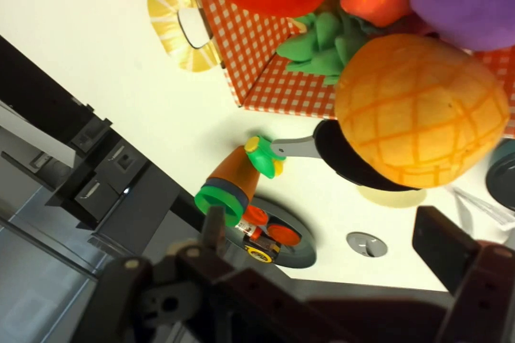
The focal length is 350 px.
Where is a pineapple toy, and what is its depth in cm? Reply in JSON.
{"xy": [420, 110], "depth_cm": 17.9}
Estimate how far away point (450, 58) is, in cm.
18.3
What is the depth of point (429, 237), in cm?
14.5
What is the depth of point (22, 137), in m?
2.150
